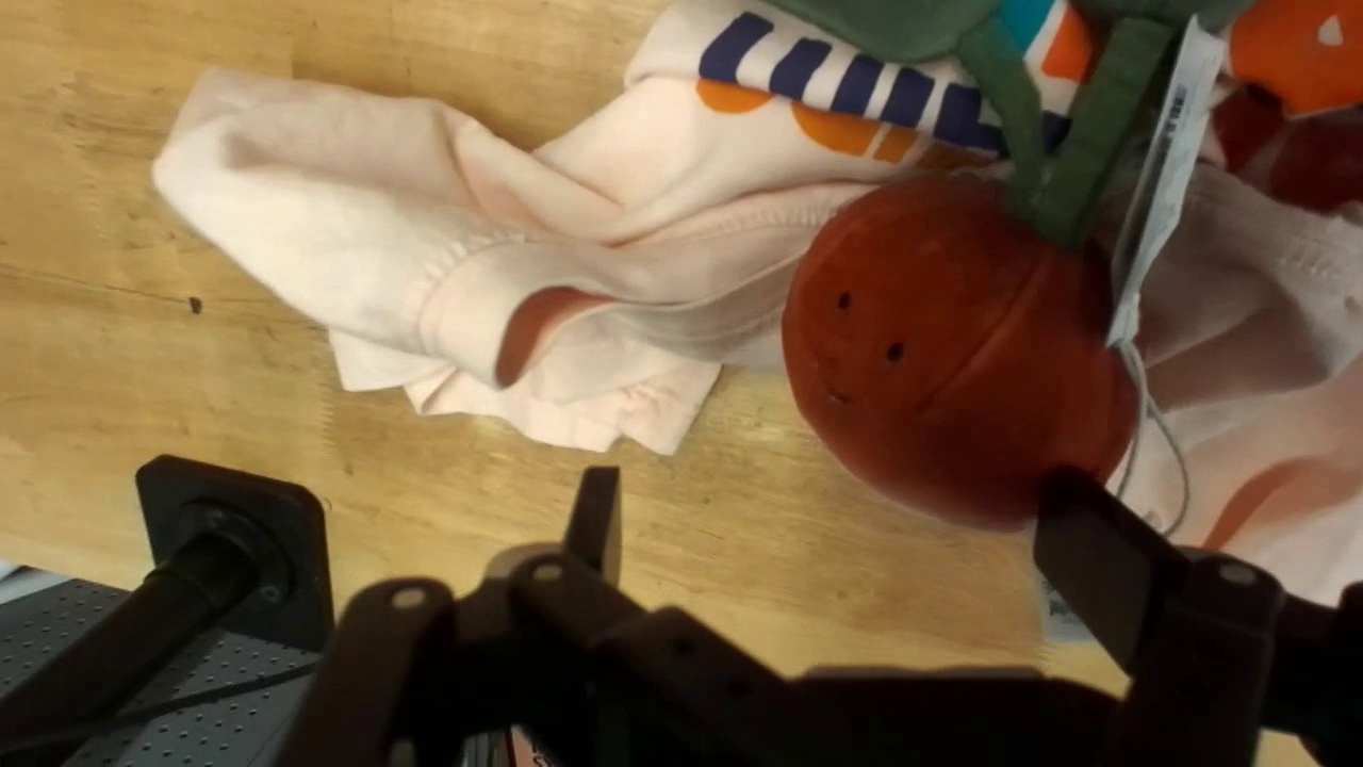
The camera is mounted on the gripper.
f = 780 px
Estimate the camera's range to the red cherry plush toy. It's about 5.8 inches away.
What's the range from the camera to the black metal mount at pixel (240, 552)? Depth: 12.2 inches.
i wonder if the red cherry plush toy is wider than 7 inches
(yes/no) no
